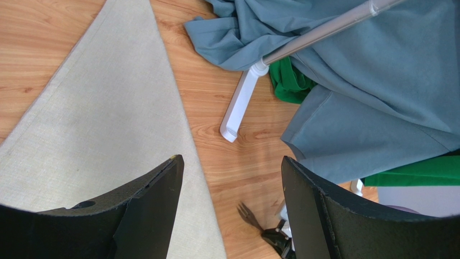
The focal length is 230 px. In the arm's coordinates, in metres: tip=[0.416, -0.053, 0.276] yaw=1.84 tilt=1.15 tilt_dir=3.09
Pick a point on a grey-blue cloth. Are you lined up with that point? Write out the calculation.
Grey-blue cloth: pixel (374, 123)
Where the gripper would land if it went straight down: (137, 167)
Offset right in the image: about 0.294 m
Offset up in the image: about 0.069 m
Image right, in the arm's axes = (cos(yaw), sin(yaw)) = (cos(1.84), sin(1.84)) = (-0.266, 0.964)
Image up, in the arm's axes = (-sin(yaw), cos(yaw)) = (-0.964, -0.266)
Move = offset right * image right + offset up * image up = 0.294 * (-0.266, 0.964) + 0.069 * (-0.964, -0.266) = (-0.145, 0.265) m
Target = tip + move = (0.416, -0.053) + (-0.145, 0.265) = (0.271, 0.212) m
Distance to move = sqrt((-0.145)^2 + 0.265^2) = 0.302 m
Lined up (within 0.02 m)? 0.302 >= 0.02, so no
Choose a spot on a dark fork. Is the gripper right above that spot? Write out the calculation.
Dark fork: pixel (246, 214)
Where the gripper would land if it went straight down: (137, 167)
Offset right in the image: about 0.223 m
Offset up in the image: about -0.092 m
Image right, in the arm's axes = (cos(yaw), sin(yaw)) = (cos(1.84), sin(1.84)) = (-0.266, 0.964)
Image up, in the arm's axes = (-sin(yaw), cos(yaw)) = (-0.964, -0.266)
Move = offset right * image right + offset up * image up = 0.223 * (-0.266, 0.964) + (-0.092) * (-0.964, -0.266) = (0.029, 0.239) m
Target = tip + move = (0.416, -0.053) + (0.029, 0.239) = (0.445, 0.186) m
Distance to move = sqrt(0.029^2 + 0.239^2) = 0.241 m
Lined up (within 0.02 m)? 0.241 >= 0.02, so no
